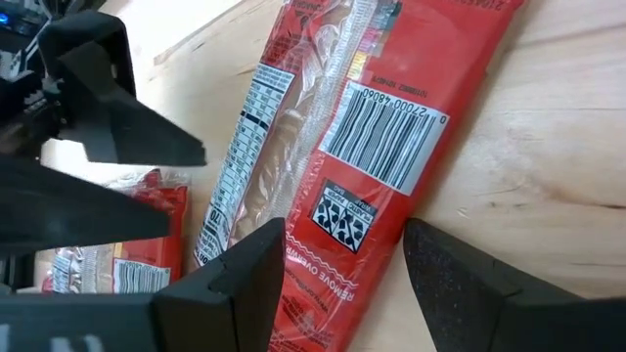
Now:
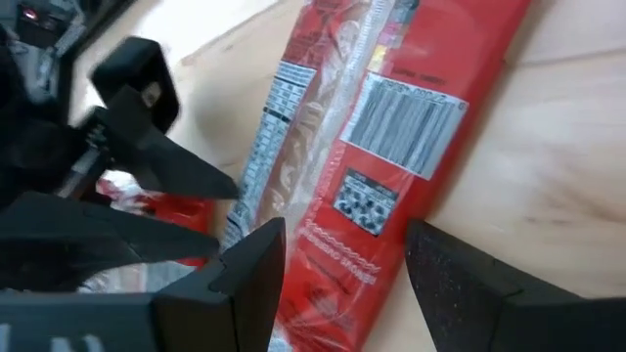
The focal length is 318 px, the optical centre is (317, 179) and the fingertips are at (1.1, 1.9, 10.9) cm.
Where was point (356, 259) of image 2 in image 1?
[334, 275]
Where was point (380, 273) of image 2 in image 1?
[358, 289]
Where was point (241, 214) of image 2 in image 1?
[218, 222]
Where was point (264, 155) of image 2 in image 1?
[241, 162]
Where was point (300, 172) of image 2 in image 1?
[279, 181]
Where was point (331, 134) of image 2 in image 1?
[309, 143]
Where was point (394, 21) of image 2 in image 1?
[375, 27]
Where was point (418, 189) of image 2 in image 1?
[397, 203]
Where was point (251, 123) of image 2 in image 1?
[226, 125]
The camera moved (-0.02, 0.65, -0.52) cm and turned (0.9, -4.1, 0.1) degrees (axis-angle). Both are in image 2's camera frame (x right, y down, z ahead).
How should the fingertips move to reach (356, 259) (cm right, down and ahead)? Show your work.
Match in image 1: (334, 275)
Lens distortion: small
Without the rotation = (334, 275) rotated by (-0.9, 4.1, -0.1) degrees = (357, 281)
Parallax in y = 281 − 259 = 22 px
Pixels from centre = 281 − 179 = 102 px
Depth = (focal length × move down − pixels from centre × move ahead) / parallax = (318 × 0.65 − 102 × (-0.52)) / 22 = (206.7 − (-53.04)) / 22 = 259.74 / 22 = 11.8 cm
Right of the camera = (x − centre x) × depth / focal length = (356 − 317) × 11.8 / 318 = 1.4 cm
Down from the camera = (y − centre y) × depth / focal length = (259 − 179) × 11.8 / 318 = 3.0 cm
From the fingertips = (right, down, depth) − fingertips = (1.4, 3.0, 11.8) − (1.1, 1.9, 10.9) = (0.3, 1.1, 0.9) cm
Between the fingers? maybe
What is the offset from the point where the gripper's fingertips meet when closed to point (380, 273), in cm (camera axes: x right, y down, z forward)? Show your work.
Match in image 1: (358, 289)
Lens distortion: small
Without the rotation = (358, 289) rotated by (-0.9, 4.1, -0.1) degrees = (382, 296)
Parallax in y = 296 − 273 = 23 px
Pixels from centre = 296 − 179 = 117 px
Depth = (focal length × move down − pixels from centre × move ahead) / parallax = (318 × 0.65 − 117 × (-0.52)) / 23 = (206.7 − (-60.84)) / 23 = 267.54 / 23 = 11.6 cm
Right of the camera = (x − centre x) × depth / focal length = (380 − 317) × 11.6 / 318 = 2.3 cm
Down from the camera = (y − centre y) × depth / focal length = (273 − 179) × 11.6 / 318 = 3.4 cm
From the fingertips = (right, down, depth) − fingertips = (2.3, 3.4, 11.6) − (1.1, 1.9, 10.9) = (1.2, 1.5, 0.7) cm
Between the fingers? no
